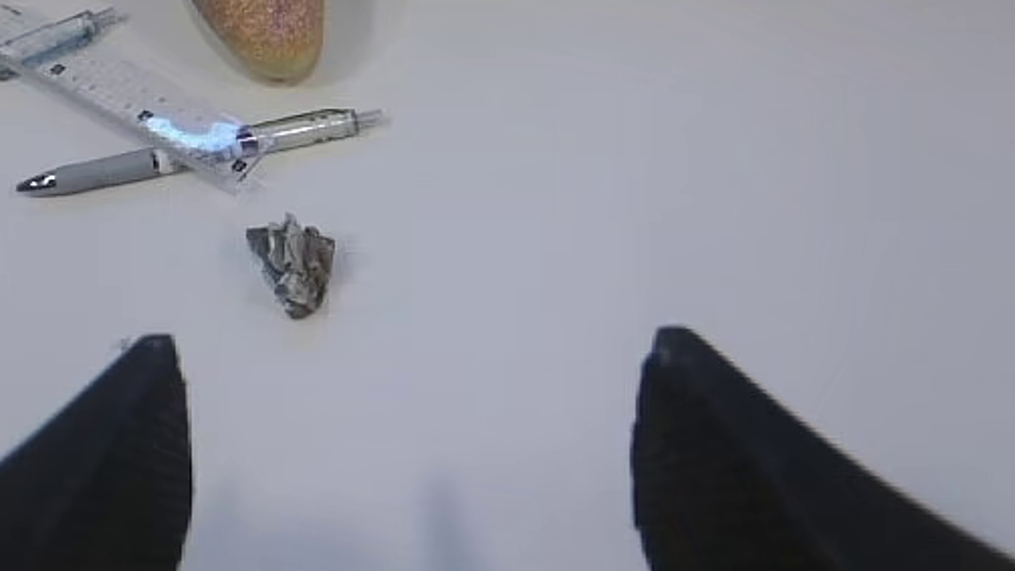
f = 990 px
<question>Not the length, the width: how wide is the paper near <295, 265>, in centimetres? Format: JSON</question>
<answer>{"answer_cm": 2.8}</answer>
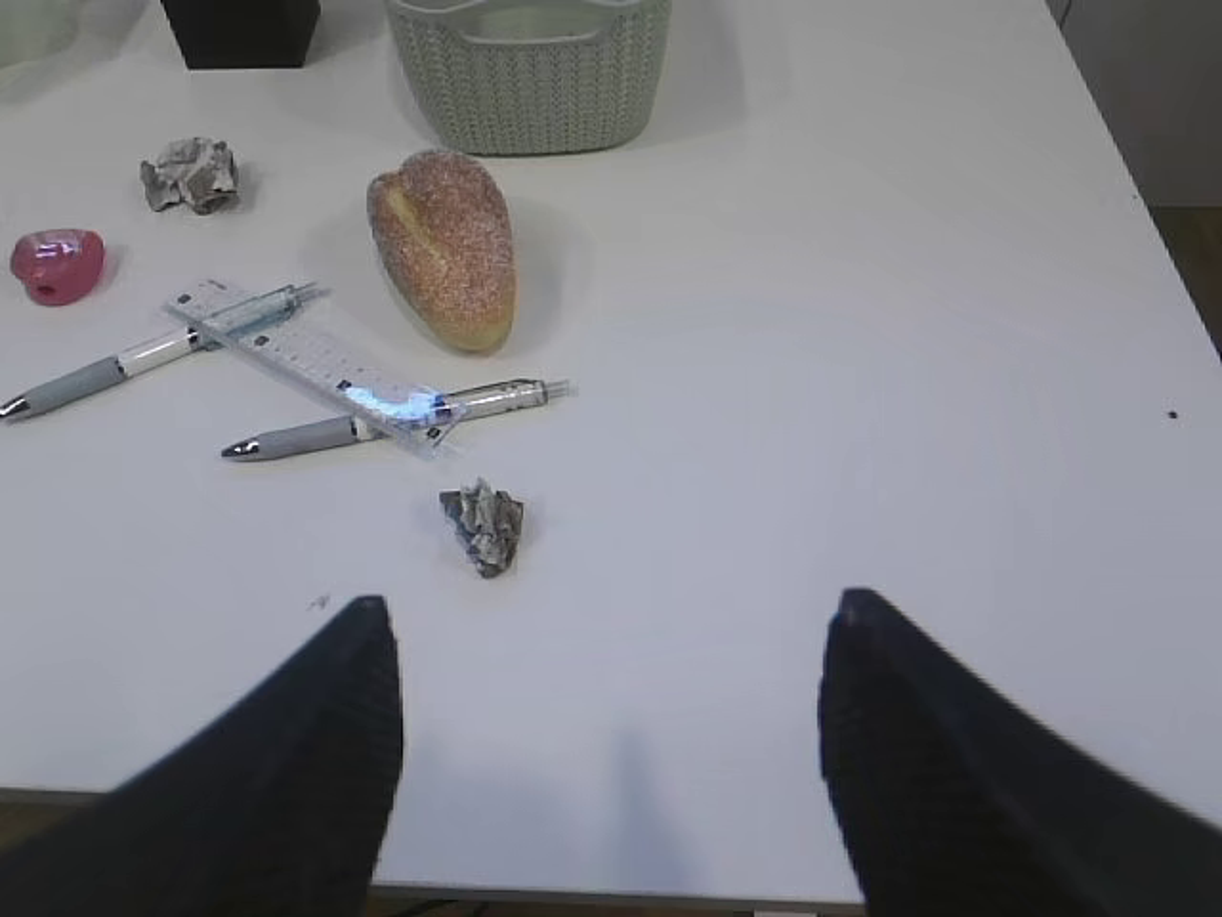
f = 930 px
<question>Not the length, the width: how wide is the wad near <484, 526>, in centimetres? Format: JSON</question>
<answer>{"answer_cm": 2.8}</answer>
